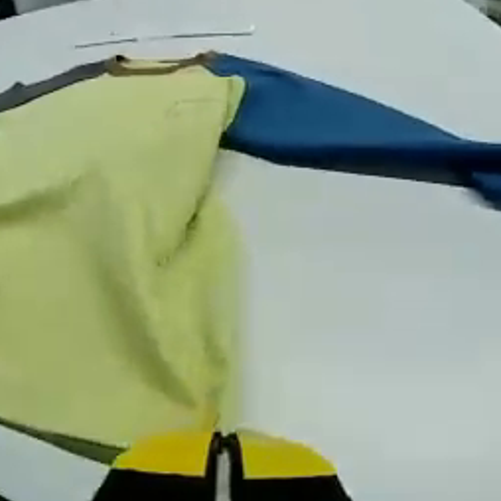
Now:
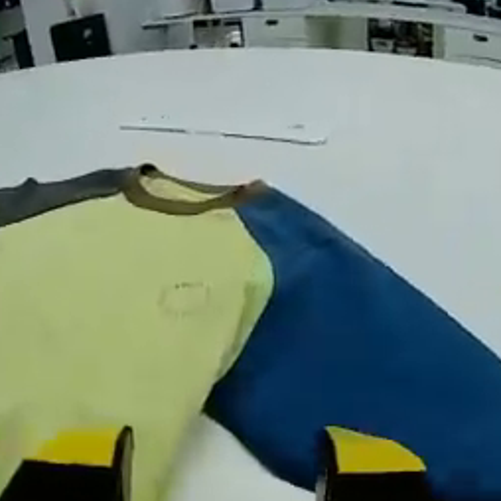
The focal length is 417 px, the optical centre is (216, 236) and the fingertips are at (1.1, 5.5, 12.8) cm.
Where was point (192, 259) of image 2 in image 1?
[181, 91]
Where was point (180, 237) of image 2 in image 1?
[166, 83]
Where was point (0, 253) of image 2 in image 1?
[14, 122]
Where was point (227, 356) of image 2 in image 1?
[225, 122]
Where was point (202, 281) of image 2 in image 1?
[193, 98]
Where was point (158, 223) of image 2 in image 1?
[145, 80]
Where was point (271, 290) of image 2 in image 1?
[245, 90]
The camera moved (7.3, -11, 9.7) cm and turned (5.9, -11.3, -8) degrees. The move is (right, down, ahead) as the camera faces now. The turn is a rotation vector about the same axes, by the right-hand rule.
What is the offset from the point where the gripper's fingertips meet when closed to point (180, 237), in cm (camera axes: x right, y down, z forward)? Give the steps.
In image 1: (166, 83)
Lens distortion: too large to triangulate
Depth: about 30.3 cm
Right of the camera = (x - centre x) * depth / focal length = (180 - 216) * 30.3 / 417 = -2.6 cm
Down from the camera = (y - centre y) * depth / focal length = (237 - 236) * 30.3 / 417 = 0.1 cm
Offset = (right, down, depth) - fingertips = (-2.6, 0.1, 30.3) - (1.1, 5.5, 12.8) = (-3.7, -5.4, 17.5) cm
Would closing now pinch that exact spot? no
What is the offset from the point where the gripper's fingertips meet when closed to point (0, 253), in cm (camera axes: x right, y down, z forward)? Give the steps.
In image 1: (14, 122)
Lens distortion: large, but it mostly cancels out here
Corrected for the turn = (14, 122) rotated by (-5.9, 11.3, 8) degrees = (124, 154)
Parallax in x = 124 - 0 = 124 px
Pixels from centre = 124 - 216 = -92 px
Depth = (focal length * move right - pixels from centre * move ahead) / parallax = (417 * 7.3 - (-92) * 9.7) / 124 = (3044.1 - (-892.4)) / 124 = 3936.5 / 124 = 31.7 cm
Right of the camera: about -18.1 cm
Down from the camera: about 1.4 cm
Offset = (right, down, depth) - fingertips = (-18.1, 1.4, 31.7) - (1.1, 5.5, 12.8) = (-19.2, -4.1, 18.9) cm
Would closing now pinch that exact spot? no
